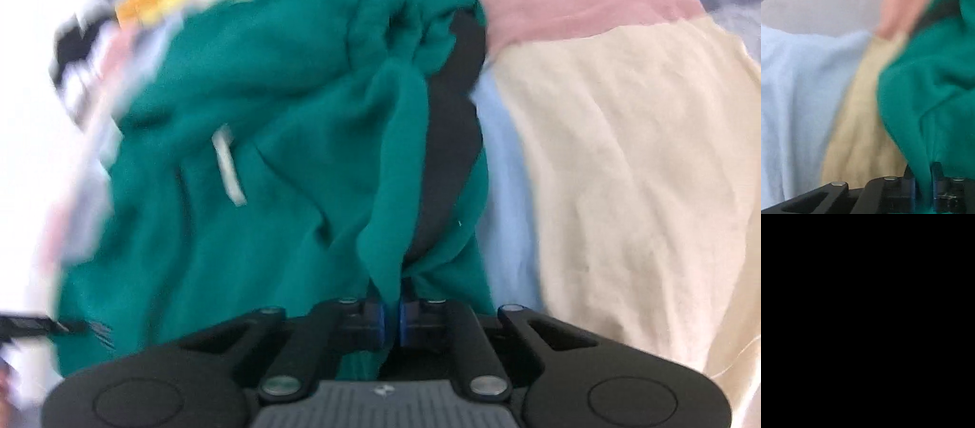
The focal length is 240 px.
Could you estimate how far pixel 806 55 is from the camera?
9.96 inches

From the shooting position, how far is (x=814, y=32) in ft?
0.894

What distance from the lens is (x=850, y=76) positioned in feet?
0.795

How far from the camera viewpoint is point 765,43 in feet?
0.884

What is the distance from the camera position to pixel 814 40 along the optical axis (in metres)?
0.265

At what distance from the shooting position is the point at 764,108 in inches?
9.08

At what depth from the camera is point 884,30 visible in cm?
26.2

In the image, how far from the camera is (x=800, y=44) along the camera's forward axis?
26.3 cm

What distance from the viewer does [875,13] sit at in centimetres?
27.7
